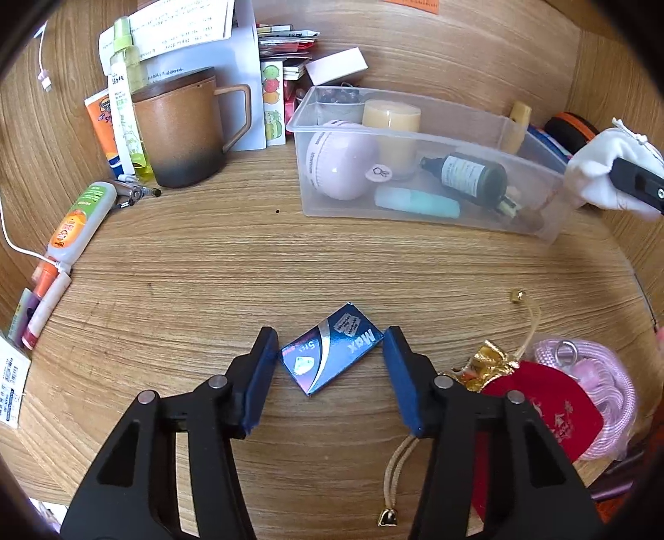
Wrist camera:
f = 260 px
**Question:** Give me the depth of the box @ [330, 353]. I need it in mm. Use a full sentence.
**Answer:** Relative to the camera, the box @ [330, 353] sits at a depth of 117 mm.

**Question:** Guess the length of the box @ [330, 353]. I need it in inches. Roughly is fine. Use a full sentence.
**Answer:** At full length, the box @ [330, 353] measures close to 2 in.

